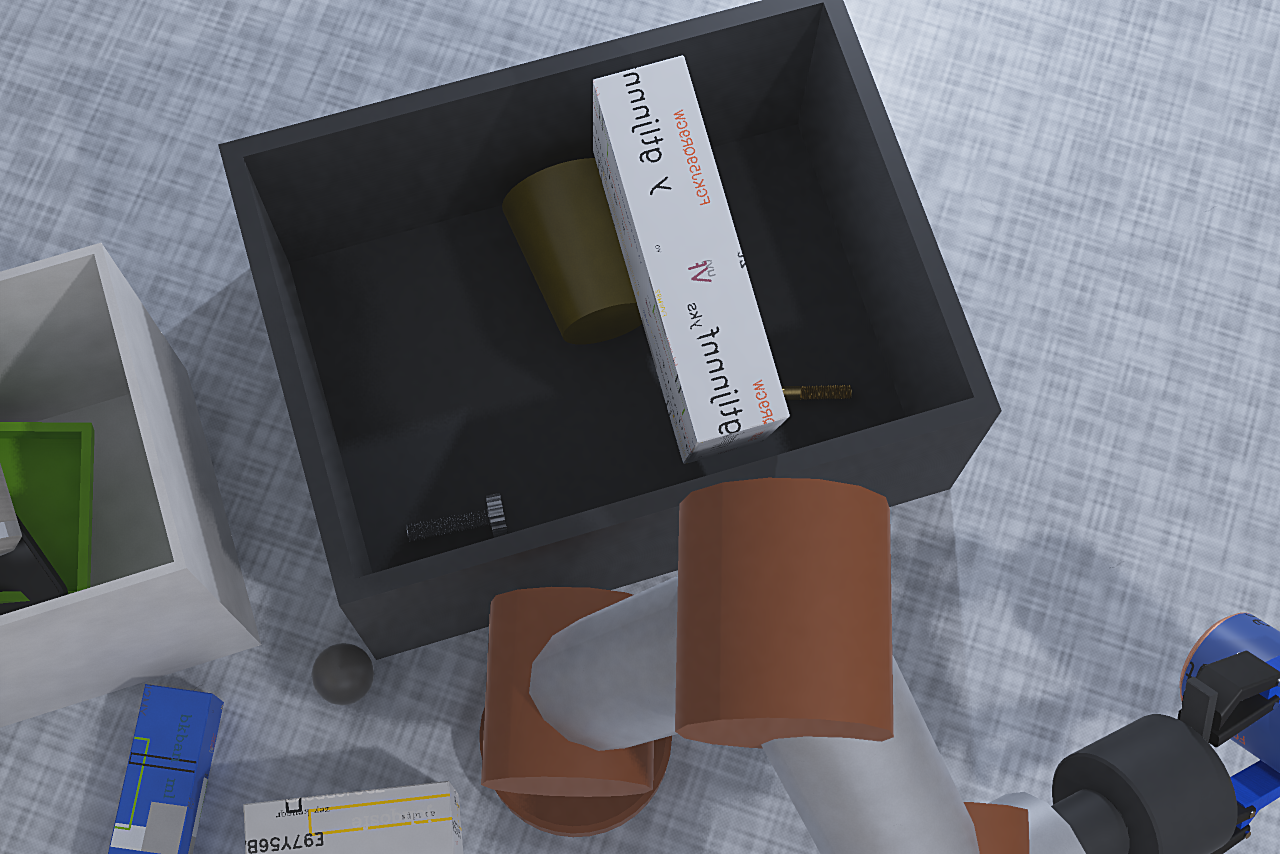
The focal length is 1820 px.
Compute the norm of the vector from the box near <684, 261> to the spot at <233, 8>. I need it in m. Roughly is fine. Format: JSON
=> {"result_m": 0.5}
2 m: is the spot at <211, 196> farther than that from the camera? Format: JSON
=> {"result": false}
how far apart the cup near <574, 251> and the ball near <342, 674>
I need it in m. Roughly is fine. Format: JSON
=> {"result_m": 0.3}
How far away from the viewer does the cup near <574, 251> sit? I need it in m. Roughly is fine. Format: JSON
=> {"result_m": 1.2}
Distance from the spot at <1053, 336> to the bolt near <464, 522>? I need it in m. Roughly is fine. Format: JSON
=> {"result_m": 0.4}
closest to cam between the spot at <357, 384> and the box near <684, 261>? Format: JSON
=> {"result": "box near <684, 261>"}
